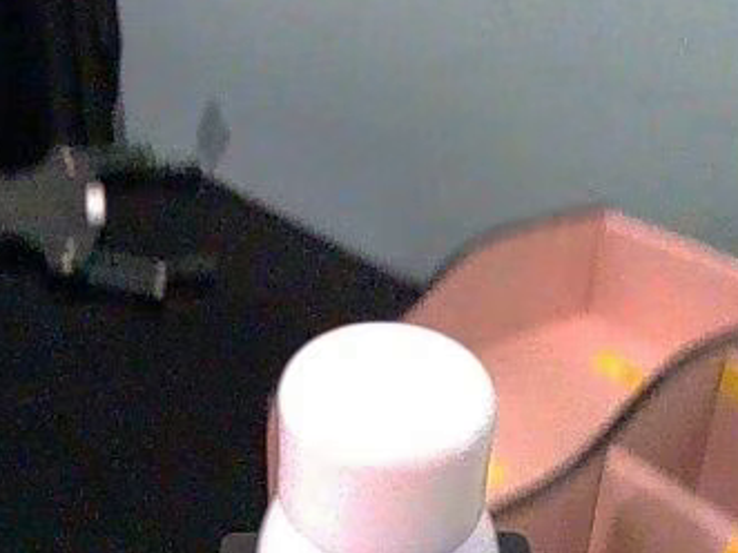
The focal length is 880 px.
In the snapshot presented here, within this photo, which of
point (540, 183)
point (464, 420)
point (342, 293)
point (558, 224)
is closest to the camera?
point (464, 420)

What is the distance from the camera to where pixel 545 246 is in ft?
1.344

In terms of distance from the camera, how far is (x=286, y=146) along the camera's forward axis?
0.790 m

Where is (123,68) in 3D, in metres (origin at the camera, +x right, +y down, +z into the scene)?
(-0.288, -0.245, 1.022)

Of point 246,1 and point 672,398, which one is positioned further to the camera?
point 246,1

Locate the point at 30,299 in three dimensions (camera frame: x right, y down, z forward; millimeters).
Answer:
(-246, 17, 626)

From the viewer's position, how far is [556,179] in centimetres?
55.3

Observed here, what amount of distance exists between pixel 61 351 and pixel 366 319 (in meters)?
0.207

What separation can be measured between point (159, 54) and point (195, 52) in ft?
0.273

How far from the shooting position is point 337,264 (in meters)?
0.710

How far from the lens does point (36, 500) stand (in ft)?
1.377

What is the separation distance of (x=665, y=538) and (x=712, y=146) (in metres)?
0.251

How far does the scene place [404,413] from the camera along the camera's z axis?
0.414ft

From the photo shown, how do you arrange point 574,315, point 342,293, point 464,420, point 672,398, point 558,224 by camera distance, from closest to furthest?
point 464,420 → point 672,398 → point 558,224 → point 574,315 → point 342,293

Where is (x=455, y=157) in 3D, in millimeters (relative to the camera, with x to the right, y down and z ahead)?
(60, -83, 619)

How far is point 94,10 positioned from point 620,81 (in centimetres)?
68.7

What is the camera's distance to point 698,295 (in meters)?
0.389

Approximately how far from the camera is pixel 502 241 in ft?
1.291

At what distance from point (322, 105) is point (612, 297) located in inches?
14.61

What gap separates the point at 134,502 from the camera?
42.2cm

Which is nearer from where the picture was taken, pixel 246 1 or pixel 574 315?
pixel 574 315

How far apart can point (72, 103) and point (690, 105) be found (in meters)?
0.741

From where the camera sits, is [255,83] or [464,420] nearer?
[464,420]
